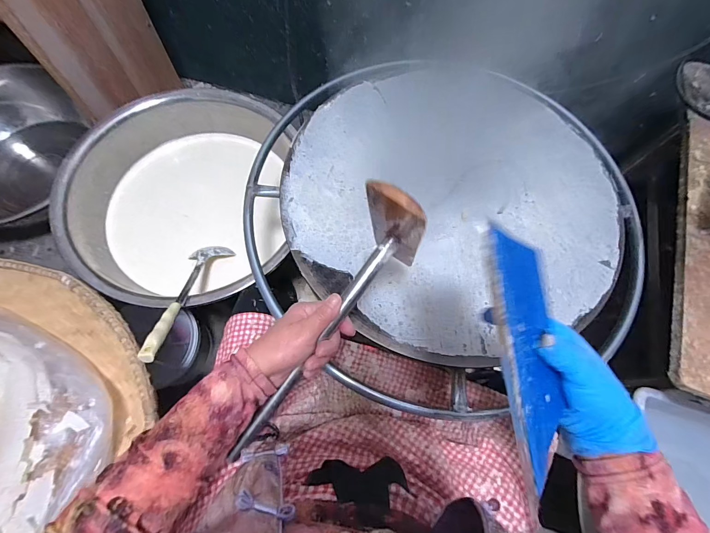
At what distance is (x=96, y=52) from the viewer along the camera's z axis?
2.765ft

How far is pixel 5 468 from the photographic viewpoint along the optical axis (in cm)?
52.2

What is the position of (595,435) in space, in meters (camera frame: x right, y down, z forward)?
(0.205, 0.144, 0.292)

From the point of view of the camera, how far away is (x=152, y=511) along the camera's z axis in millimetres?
287

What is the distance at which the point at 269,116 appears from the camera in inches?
34.59

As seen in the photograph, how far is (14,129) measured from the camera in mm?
1115

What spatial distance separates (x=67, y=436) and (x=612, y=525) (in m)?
0.751

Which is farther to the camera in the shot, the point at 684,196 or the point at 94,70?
the point at 94,70

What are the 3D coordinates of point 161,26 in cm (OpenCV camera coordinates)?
(-64.3, -79.9, 113.9)

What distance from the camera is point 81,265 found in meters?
0.691

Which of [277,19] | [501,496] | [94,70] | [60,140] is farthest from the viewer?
[60,140]

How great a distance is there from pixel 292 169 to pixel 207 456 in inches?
17.34

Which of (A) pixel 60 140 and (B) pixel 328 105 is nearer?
(B) pixel 328 105

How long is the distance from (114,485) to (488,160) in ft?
2.193

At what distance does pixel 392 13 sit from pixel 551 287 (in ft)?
2.932

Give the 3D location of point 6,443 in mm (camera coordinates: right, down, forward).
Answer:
(-552, 281, 543)

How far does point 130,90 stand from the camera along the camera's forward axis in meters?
0.969

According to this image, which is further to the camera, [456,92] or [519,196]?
[456,92]

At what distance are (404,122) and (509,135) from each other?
0.195 metres

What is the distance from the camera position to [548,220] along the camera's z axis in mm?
584

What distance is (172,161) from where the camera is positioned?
0.880 meters

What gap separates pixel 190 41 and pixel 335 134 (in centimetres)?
95.4

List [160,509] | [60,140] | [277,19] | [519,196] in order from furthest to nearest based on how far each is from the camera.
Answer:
[60,140] > [277,19] > [519,196] > [160,509]
